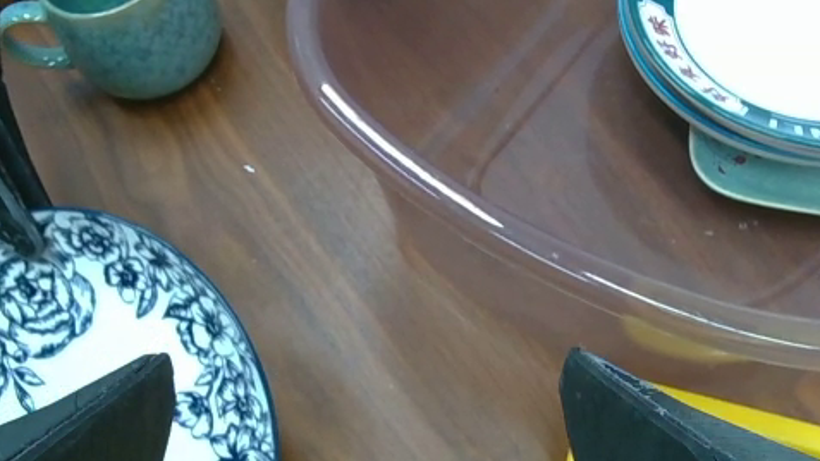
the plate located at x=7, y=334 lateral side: left
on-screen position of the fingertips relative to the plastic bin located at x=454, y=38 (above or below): below
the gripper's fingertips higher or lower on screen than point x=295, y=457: higher
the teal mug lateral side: left
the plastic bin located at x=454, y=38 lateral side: right
